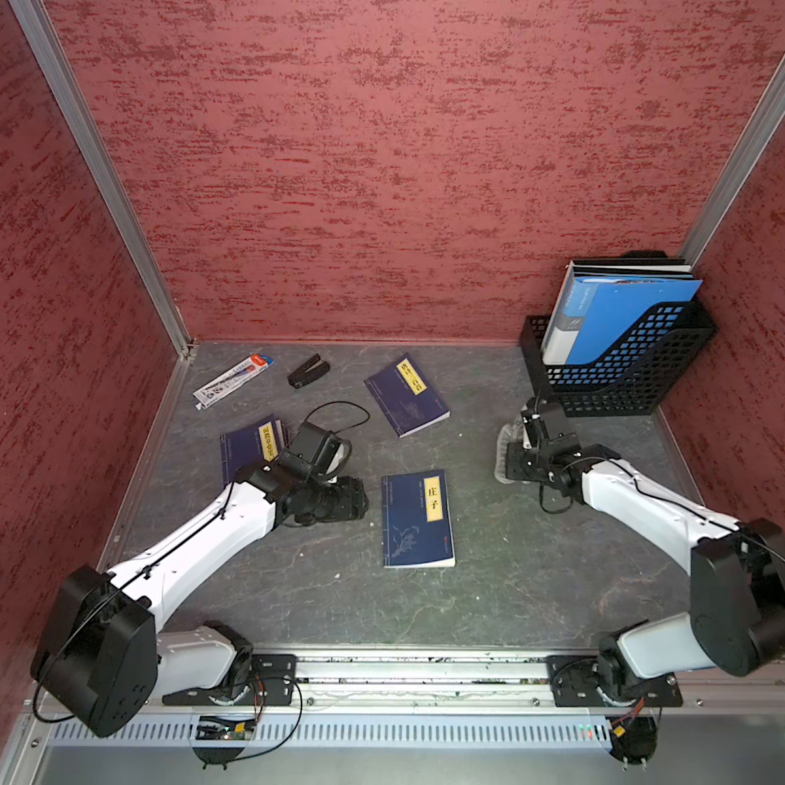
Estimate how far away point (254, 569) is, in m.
0.873
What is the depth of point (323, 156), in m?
0.886
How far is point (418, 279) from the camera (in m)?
1.102
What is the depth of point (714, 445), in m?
0.983
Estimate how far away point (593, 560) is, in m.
0.887
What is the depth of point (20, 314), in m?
0.720
